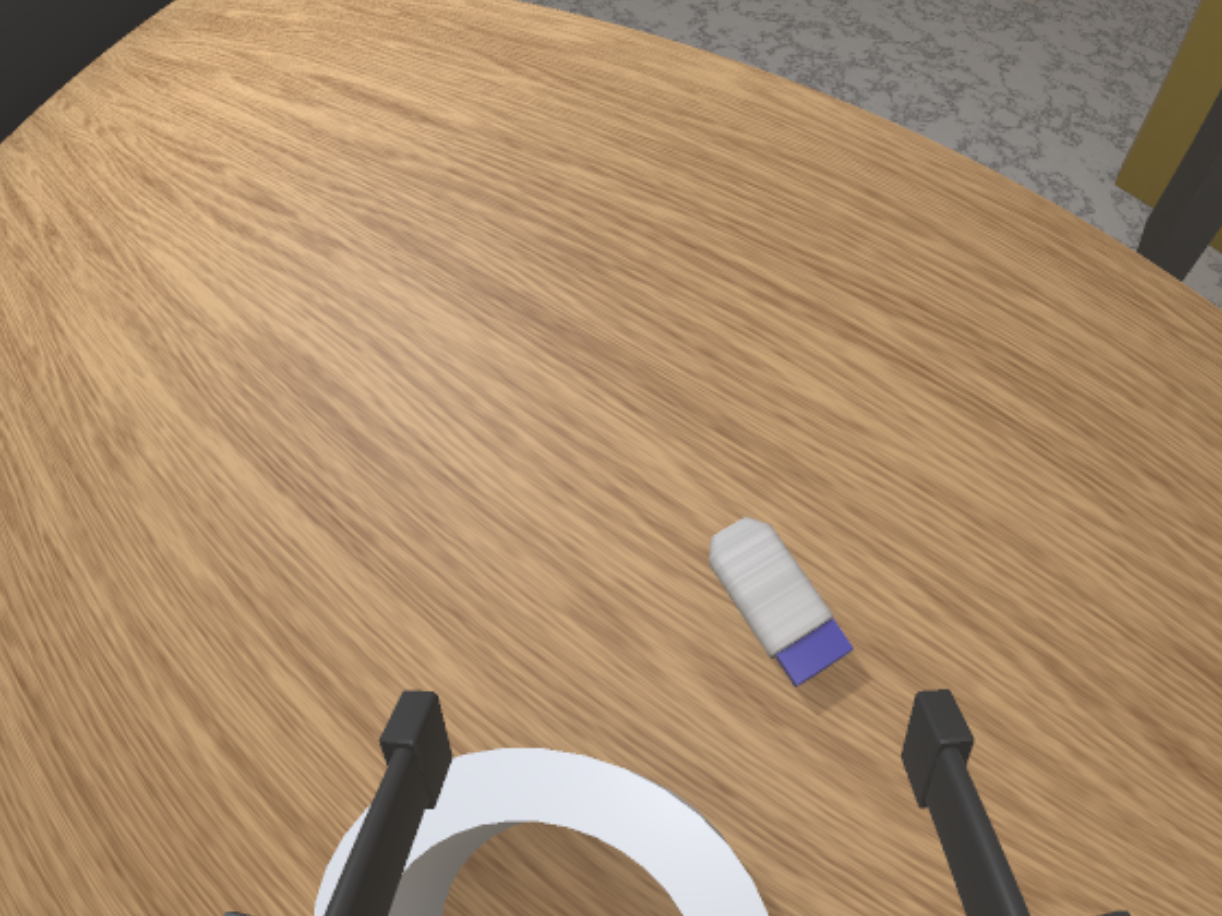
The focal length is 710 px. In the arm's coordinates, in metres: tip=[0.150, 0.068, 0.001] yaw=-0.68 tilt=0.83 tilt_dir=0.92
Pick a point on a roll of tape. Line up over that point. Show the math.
Roll of tape: pixel (592, 810)
Spot straight below the gripper: (685, 758)
Gap right in the image ≈ -0.020 m
Gap up in the image ≈ -0.015 m
Image right, in the arm's axes = (cos(yaw), sin(yaw)) = (cos(-0.68), sin(-0.68)) = (0.778, -0.629)
Image up, in the arm's axes = (-sin(yaw), cos(yaw)) = (0.629, 0.778)
Move = gap right × image right + gap up × image up = -0.020 × (0.778, -0.629) + (-0.015) × (0.629, 0.778) = (-0.025, 0.001) m
Target = tip + move = (0.150, 0.068) + (-0.025, 0.001) = (0.125, 0.069) m
Length of the move = √((-0.025)² + 0.001²) = 0.025 m
Already lined up (within 0.02 m)? 0.025 ≥ 0.02, so no
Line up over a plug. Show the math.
Plug: pixel (777, 600)
Spot straight below the gripper: (685, 758)
Gap right in the image ≈ 0.027 m
Gap up in the image ≈ 0.043 m
Image right, in the arm's axes = (cos(yaw), sin(yaw)) = (cos(-0.68), sin(-0.68)) = (0.778, -0.629)
Image up, in the arm's axes = (-sin(yaw), cos(yaw)) = (0.629, 0.778)
Move = gap right × image right + gap up × image up = 0.027 × (0.778, -0.629) + 0.043 × (0.629, 0.778) = (0.048, 0.016) m
Target = tip + move = (0.150, 0.068) + (0.048, 0.016) = (0.198, 0.084) m
Length of the move = √(0.048² + 0.016²) = 0.051 m
Already lined up (within 0.02 m)? 0.051 ≥ 0.02, so no
